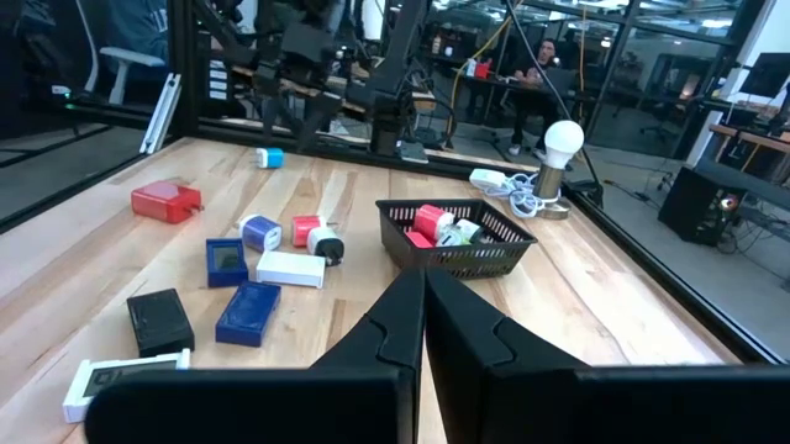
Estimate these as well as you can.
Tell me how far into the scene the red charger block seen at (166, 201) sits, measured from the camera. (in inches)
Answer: 17.2in from the camera.
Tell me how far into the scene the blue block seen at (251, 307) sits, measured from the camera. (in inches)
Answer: 12.6in from the camera.
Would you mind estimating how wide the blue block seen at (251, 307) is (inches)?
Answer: It's about 1.4in across.
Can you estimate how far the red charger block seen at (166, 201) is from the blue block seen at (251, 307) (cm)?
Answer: It's about 20.1cm.
